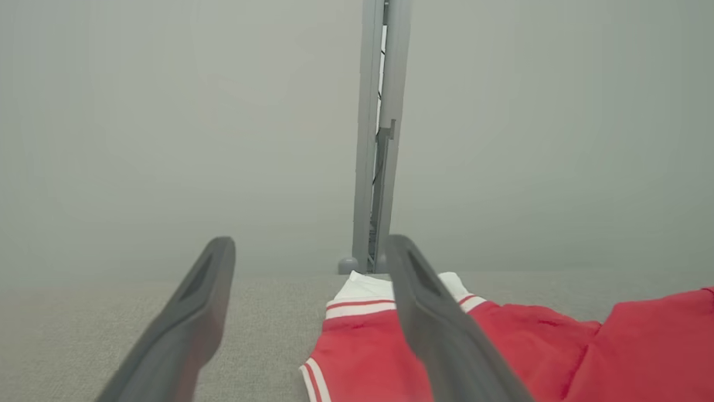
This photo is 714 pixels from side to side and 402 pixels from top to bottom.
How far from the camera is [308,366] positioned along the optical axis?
0.266m

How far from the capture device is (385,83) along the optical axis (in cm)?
64.2

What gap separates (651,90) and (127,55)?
2.846ft

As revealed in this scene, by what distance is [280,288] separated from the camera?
406mm

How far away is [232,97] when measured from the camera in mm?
605

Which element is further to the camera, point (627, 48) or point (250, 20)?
point (627, 48)

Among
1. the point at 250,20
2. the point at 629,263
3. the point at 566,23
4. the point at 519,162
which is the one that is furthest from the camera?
the point at 629,263

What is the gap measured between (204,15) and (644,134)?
2.536ft

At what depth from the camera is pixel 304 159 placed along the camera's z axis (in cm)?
65.7

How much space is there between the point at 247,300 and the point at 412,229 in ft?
1.396

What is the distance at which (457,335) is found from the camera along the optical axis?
0.073 meters

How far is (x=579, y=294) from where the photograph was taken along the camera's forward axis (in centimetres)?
42.2

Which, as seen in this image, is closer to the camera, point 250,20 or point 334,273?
point 250,20

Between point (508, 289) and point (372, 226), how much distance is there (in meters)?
0.345

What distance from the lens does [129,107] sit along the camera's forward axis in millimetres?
587

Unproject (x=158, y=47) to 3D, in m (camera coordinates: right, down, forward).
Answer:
(-0.308, -0.239, 0.564)

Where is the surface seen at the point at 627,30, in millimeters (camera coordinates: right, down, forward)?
(434, -274, 650)

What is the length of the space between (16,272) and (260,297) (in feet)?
2.055

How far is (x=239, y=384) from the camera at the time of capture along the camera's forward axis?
0.267 metres

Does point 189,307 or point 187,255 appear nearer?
point 189,307

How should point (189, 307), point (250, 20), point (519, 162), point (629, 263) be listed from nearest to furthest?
point (189, 307)
point (250, 20)
point (519, 162)
point (629, 263)

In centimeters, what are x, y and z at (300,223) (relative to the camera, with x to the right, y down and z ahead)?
(-10.5, 4.0, 69.8)

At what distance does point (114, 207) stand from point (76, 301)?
1.056 ft
